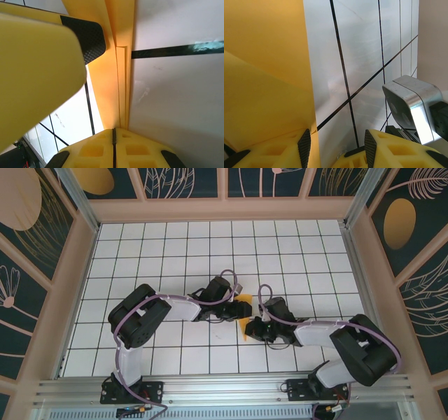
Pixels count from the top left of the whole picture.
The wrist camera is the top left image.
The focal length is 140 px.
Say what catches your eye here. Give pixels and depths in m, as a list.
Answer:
- paper (119, 70): 0.076 m

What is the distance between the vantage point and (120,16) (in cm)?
6.6

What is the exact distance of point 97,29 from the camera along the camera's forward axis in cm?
7.1

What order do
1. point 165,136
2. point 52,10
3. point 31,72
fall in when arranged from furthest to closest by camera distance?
point 52,10
point 165,136
point 31,72

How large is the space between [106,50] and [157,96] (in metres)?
0.037

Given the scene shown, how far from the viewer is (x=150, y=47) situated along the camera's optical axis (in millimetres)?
63

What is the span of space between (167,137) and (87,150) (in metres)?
0.041

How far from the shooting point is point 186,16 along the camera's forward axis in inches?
1.99

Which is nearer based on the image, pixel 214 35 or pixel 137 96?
pixel 214 35

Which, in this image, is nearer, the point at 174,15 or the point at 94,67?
the point at 174,15

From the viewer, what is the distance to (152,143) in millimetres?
69

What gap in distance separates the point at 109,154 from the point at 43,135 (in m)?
0.223

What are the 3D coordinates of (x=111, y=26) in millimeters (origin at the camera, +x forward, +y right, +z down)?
(70, 0, -30)

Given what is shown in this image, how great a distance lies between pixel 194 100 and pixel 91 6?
7.0 centimetres

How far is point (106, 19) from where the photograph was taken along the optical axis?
0.233 feet

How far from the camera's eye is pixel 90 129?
12.0 cm

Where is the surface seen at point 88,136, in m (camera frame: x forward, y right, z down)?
(0.126, -0.021, 0.046)

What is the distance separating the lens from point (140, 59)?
69 mm
